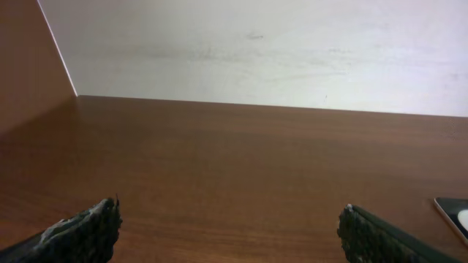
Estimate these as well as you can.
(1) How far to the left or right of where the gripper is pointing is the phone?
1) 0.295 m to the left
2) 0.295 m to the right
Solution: 2) 0.295 m to the right
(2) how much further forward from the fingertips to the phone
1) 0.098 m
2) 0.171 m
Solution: 2) 0.171 m
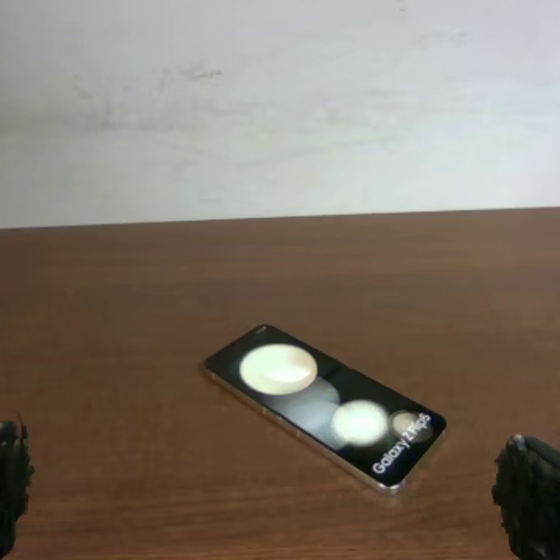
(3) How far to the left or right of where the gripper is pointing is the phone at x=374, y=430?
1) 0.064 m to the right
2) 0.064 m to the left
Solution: 1) 0.064 m to the right
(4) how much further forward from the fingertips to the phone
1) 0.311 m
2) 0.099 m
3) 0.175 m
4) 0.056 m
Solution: 3) 0.175 m
